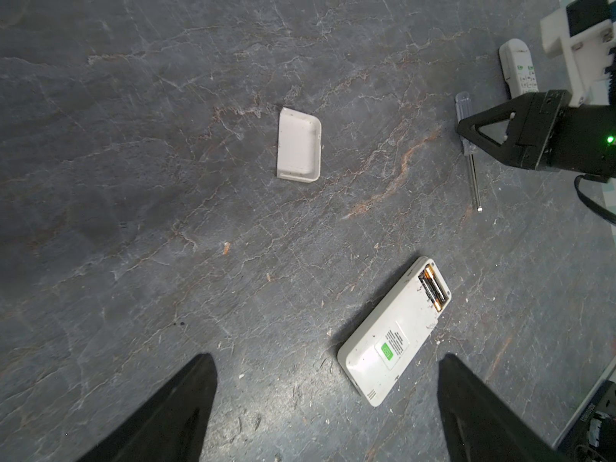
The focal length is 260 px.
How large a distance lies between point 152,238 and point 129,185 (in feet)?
0.119

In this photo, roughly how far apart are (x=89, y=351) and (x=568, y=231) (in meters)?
0.630

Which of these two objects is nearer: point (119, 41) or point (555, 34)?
point (119, 41)

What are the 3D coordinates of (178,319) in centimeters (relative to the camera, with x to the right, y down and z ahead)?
(-8.9, 5.7, 18.7)

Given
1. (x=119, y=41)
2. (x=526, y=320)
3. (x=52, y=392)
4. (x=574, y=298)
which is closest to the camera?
(x=52, y=392)

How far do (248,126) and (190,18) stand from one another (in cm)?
8.6

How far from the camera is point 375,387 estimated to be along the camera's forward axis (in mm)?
223

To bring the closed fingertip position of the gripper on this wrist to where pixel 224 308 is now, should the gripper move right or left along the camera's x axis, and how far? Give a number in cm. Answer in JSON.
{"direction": "left", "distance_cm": 6.7}

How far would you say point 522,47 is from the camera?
1.192 ft

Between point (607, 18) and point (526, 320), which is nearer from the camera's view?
point (607, 18)

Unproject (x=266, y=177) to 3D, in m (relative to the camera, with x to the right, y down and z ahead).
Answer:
(-0.034, -0.042, 0.218)

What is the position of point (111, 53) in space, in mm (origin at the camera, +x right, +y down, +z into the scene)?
(-134, -114, 182)

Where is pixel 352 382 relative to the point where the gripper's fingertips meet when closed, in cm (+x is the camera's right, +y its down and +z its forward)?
(3.5, 7.9, 14.0)

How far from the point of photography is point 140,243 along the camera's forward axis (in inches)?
7.16

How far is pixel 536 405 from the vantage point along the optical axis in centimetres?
34.0

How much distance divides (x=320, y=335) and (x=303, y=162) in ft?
0.466

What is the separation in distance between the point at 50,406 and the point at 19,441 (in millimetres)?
18

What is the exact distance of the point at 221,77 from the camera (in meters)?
0.209

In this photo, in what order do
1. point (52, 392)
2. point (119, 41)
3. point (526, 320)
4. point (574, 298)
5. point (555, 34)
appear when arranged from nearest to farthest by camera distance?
point (52, 392), point (119, 41), point (555, 34), point (526, 320), point (574, 298)

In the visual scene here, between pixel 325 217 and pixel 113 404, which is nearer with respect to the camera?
pixel 113 404

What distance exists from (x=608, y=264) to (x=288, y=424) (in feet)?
2.143

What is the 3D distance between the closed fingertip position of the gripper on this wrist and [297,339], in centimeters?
12.9

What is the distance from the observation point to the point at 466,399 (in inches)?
2.91

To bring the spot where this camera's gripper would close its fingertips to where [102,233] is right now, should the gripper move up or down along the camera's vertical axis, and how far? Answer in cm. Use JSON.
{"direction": "up", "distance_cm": 4.7}

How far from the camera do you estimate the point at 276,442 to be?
207mm

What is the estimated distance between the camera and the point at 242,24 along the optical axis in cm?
21.9

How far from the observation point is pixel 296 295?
0.726 feet
